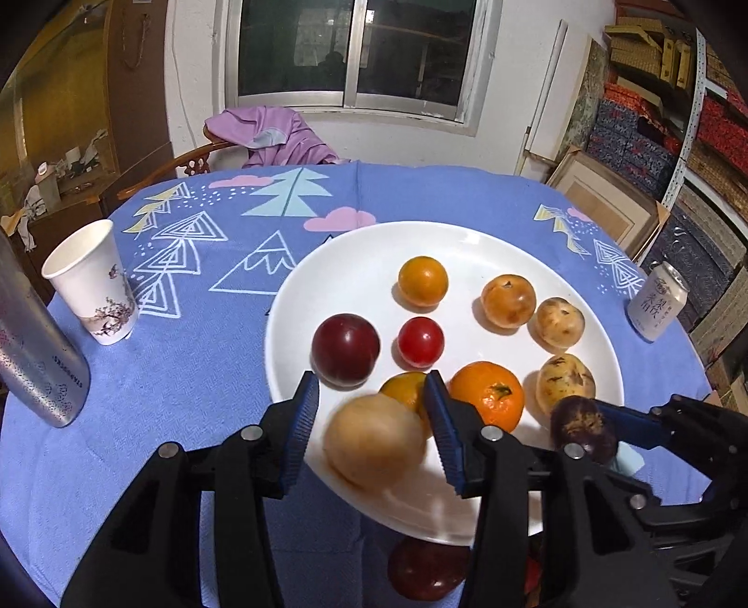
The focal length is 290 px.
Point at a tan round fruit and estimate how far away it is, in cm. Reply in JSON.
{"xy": [562, 376], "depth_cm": 14.0}
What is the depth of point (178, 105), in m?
0.78
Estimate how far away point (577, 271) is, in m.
0.30
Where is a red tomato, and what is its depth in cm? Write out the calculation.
Pixel: (419, 338)
Edges: (409, 364), (432, 320)
Size in pixels = sqrt((432 - 409)^2 + (364 - 320)^2) = 50 px
Actual size: about 3.0 cm
Distance from the camera = focal length * actual size / size in pixels = 290 * 3.0 / 50 = 17.4 cm
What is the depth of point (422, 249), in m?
0.25
